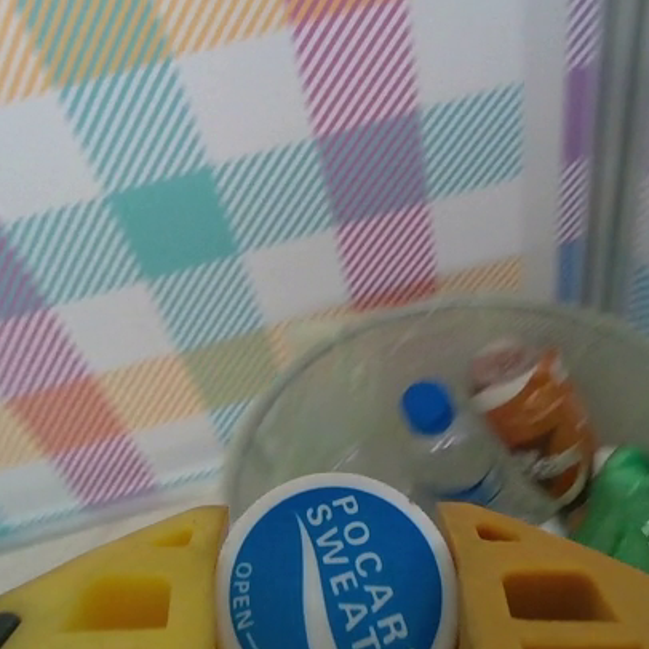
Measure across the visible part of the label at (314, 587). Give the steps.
Actual size ≈ 2.3 cm
Edges: (229, 590), (442, 585)
Size in the image = √((442 − 229)² + (590 − 585)²) = 213 px
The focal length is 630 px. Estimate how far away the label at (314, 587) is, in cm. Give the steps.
Distance = focal length × actual size / size in the image = 630 × 2.3 / 213 = 6.8 cm
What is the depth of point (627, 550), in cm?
30.5
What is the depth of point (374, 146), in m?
0.52
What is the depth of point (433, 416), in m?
0.37
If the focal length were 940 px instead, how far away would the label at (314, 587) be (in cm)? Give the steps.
Distance = focal length × actual size / size in the image = 940 × 2.3 / 213 = 10.2 cm
